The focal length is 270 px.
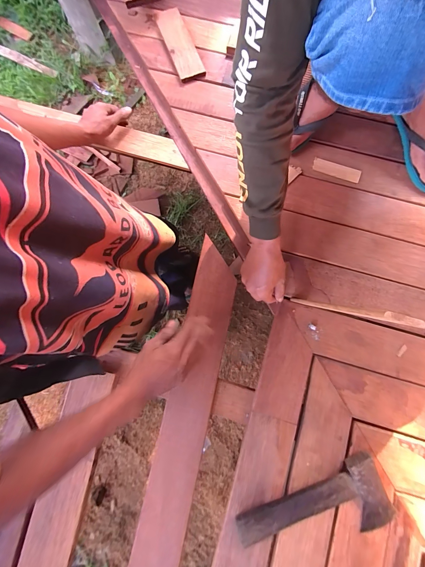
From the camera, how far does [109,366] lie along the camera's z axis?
58.3 cm

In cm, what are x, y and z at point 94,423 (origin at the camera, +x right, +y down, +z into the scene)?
(-16.0, 18.6, 41.7)

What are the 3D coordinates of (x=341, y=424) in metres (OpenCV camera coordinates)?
(0.246, 0.254, 0.528)

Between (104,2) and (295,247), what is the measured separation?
2.723 ft

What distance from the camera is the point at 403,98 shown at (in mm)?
214

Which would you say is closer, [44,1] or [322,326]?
[322,326]

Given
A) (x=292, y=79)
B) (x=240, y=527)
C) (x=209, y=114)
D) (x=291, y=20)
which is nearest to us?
(x=291, y=20)

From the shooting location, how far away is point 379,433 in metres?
0.521

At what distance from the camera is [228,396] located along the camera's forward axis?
0.568m

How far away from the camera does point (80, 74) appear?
1.389 meters

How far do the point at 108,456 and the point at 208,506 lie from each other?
0.482 meters

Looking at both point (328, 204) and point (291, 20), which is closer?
point (291, 20)

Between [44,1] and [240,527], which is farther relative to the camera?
[44,1]

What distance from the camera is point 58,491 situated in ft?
1.849

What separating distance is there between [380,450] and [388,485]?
0.196 ft

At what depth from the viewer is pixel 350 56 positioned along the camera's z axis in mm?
205

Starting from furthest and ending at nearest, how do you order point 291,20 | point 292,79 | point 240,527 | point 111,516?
1. point 111,516
2. point 240,527
3. point 292,79
4. point 291,20

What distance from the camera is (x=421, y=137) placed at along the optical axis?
18.93 inches

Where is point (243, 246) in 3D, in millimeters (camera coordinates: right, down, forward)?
(72, -91, 583)

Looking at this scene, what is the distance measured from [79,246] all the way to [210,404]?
0.385 m

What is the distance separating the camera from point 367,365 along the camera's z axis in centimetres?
52.8

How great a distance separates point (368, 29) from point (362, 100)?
58 millimetres

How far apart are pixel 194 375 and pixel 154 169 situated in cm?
117.3
